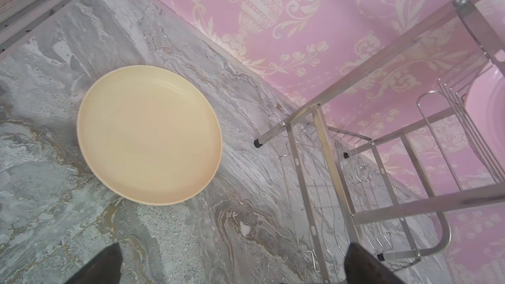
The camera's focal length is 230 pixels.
If this photo were flipped horizontally, which side would the yellow plate at <149, 133> be on, left or right? right
Moving the yellow plate at <149, 133> the least distance sideways to touch a side border, which border, left or right, would it touch? left
